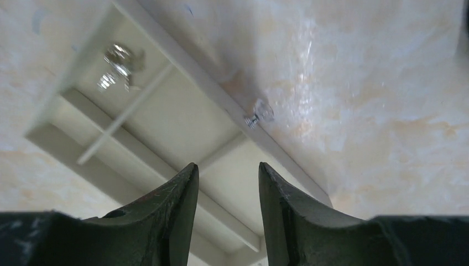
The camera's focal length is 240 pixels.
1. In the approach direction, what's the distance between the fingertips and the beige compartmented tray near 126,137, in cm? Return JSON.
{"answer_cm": 5.2}
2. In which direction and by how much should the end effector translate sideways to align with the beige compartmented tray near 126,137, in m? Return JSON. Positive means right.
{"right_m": -0.090}
